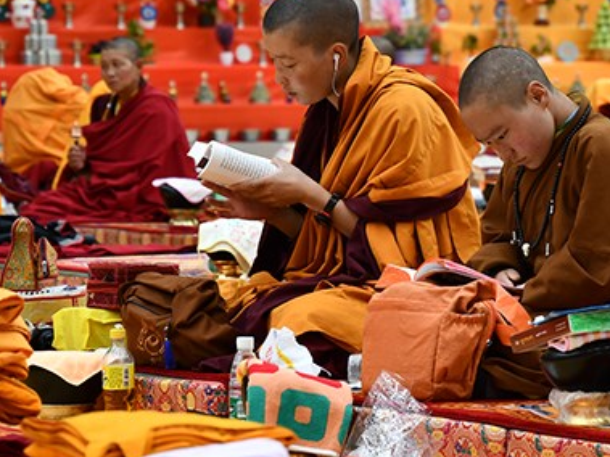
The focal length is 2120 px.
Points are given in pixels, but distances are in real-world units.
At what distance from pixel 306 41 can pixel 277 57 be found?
108 mm

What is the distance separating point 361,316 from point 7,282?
1.68 m

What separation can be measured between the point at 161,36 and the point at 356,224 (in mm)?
9785

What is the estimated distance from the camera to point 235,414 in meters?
5.56

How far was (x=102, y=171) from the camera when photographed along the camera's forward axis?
11.8 metres

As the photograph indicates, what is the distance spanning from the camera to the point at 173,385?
5.95 meters

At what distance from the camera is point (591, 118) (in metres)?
5.53

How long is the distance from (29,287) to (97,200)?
4.66m

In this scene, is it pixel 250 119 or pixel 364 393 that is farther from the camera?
pixel 250 119

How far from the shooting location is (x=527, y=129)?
18.0ft

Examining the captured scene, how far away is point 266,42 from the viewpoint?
6249 mm

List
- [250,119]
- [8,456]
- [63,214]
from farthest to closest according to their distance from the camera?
[250,119]
[63,214]
[8,456]

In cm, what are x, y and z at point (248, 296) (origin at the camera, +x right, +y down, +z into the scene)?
(-17, 20, 629)

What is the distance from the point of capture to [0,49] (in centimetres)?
1509

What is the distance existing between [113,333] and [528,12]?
11321 millimetres

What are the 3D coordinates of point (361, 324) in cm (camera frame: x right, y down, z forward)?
(16, 27, 589)

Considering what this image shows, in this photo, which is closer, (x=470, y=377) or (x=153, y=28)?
(x=470, y=377)

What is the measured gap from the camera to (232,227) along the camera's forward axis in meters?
7.78

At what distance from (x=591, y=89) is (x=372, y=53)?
7.47m

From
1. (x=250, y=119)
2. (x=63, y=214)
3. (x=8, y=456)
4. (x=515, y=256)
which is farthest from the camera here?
(x=250, y=119)

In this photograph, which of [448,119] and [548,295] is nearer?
[548,295]

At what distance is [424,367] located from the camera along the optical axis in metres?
5.42

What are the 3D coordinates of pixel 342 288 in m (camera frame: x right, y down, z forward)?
(0.11, 0.17, 6.04)
